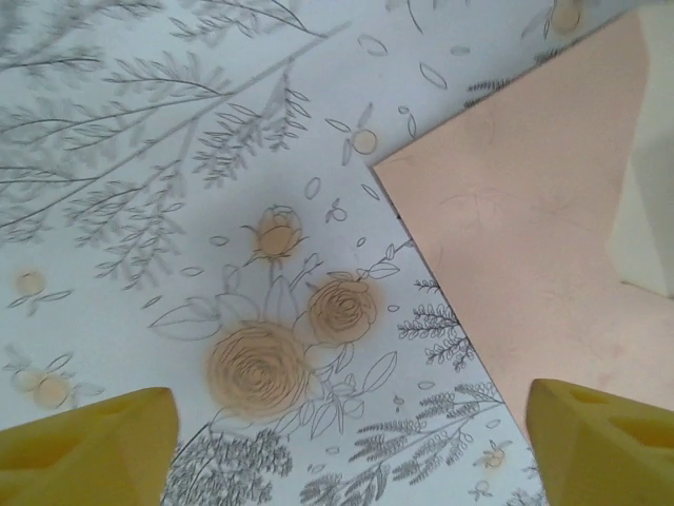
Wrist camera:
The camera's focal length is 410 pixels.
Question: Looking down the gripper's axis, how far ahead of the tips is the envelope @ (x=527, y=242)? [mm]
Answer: Roughly 81 millimeters.

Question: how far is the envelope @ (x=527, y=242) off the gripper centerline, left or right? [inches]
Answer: It's 2.9 inches right.

